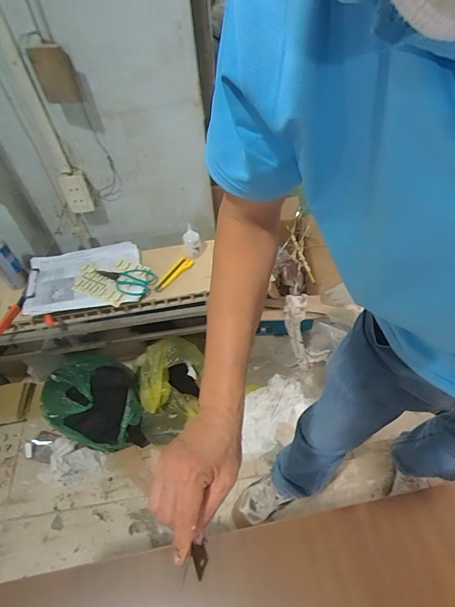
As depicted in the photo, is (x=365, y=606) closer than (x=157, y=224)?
Yes

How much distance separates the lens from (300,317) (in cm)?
120.4

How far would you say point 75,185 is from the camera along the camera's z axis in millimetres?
999

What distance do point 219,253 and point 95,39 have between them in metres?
0.72

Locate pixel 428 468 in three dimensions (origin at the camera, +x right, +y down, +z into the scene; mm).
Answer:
(498, 409, 891)

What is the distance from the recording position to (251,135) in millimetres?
297

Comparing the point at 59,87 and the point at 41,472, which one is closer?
the point at 59,87

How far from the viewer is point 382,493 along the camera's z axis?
1112mm

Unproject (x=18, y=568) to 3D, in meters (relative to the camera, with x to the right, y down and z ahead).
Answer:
(-0.606, 0.767, 1.040)

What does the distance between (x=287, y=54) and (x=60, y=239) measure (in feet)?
3.40

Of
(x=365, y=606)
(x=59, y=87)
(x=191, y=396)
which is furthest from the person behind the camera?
(x=191, y=396)

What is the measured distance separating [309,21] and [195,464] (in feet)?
1.19

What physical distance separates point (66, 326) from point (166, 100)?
655 mm

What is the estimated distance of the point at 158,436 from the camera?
117.6 cm

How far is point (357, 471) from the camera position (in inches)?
44.85

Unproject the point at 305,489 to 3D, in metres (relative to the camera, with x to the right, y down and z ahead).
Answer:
(0.209, 0.501, 0.966)

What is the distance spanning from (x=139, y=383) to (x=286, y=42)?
1.13m

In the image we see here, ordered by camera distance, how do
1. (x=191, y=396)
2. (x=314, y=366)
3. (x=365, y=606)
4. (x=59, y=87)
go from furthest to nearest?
(x=314, y=366) > (x=191, y=396) > (x=59, y=87) > (x=365, y=606)

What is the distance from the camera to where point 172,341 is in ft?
4.24

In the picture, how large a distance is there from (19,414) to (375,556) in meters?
1.30

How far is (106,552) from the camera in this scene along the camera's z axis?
1061mm

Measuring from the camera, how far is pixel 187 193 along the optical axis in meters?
1.12

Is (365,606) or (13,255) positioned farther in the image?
(13,255)
